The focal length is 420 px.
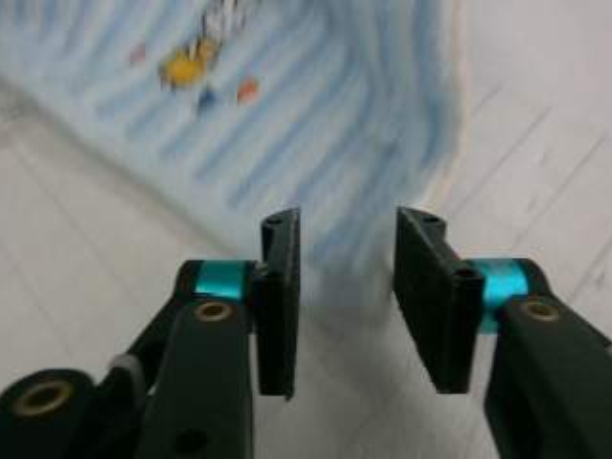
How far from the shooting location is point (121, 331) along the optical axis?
126 mm

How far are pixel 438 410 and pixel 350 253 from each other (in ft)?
0.162

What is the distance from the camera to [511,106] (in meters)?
0.148

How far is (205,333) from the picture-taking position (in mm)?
64

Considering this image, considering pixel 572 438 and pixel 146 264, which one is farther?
pixel 146 264

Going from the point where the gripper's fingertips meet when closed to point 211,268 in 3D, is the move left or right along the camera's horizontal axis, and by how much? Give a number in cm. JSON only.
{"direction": "left", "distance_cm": 2.8}

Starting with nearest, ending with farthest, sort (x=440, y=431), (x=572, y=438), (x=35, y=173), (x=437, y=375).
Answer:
(x=572, y=438)
(x=437, y=375)
(x=440, y=431)
(x=35, y=173)

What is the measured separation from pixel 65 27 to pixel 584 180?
239 millimetres

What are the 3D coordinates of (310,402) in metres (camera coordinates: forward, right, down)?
(0.110, 0.001, 0.046)

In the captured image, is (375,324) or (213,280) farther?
(375,324)

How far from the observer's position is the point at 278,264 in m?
0.076

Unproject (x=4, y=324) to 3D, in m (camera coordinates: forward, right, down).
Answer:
(0.133, -0.097, 0.031)

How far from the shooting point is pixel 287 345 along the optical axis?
76 mm

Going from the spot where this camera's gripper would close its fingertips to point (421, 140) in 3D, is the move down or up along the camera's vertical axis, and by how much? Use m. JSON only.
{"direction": "up", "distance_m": 0.037}

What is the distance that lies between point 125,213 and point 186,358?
10.2 centimetres

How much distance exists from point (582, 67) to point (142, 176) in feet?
0.550

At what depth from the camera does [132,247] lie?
0.140 meters

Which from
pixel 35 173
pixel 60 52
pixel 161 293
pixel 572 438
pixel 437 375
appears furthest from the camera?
pixel 60 52

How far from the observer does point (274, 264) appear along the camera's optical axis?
0.250 feet

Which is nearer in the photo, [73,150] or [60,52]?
[73,150]

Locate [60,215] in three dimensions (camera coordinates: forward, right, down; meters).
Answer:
(0.151, -0.090, -0.005)

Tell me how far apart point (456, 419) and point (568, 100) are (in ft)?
0.382

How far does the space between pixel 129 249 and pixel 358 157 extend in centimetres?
8.4

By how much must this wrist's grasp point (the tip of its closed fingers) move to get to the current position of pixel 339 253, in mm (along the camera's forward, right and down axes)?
(17, 2, 1)

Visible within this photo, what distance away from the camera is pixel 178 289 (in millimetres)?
81

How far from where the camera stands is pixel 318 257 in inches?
5.10

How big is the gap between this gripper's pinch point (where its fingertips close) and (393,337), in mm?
28
